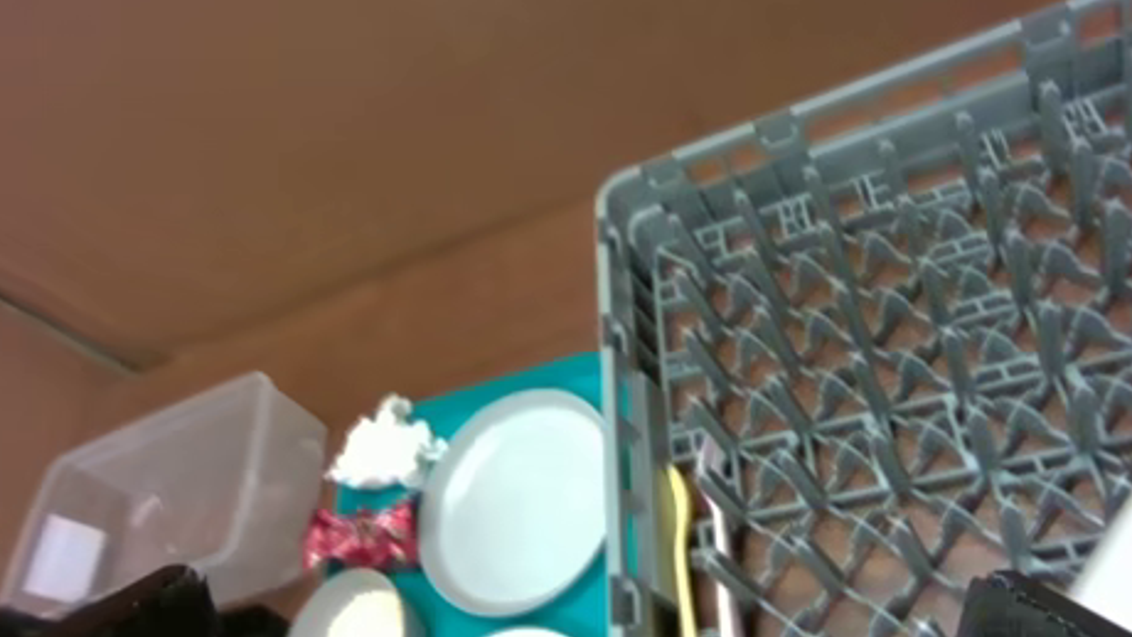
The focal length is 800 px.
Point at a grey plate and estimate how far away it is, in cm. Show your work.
Pixel: (513, 490)
Endpoints: (511, 397), (511, 613)
Span in the image = 613 - 397 = 216 px
Real span ≈ 18.0 cm
Depth = focal length * real span / span in the image = 800 * 18.0 / 216 = 66.7 cm
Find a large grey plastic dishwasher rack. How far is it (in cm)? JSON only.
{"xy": [995, 284], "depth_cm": 54.5}
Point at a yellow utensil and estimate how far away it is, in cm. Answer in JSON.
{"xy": [677, 480], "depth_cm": 55.1}
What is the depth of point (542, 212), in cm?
84.0
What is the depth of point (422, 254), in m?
0.898
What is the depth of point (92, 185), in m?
0.828
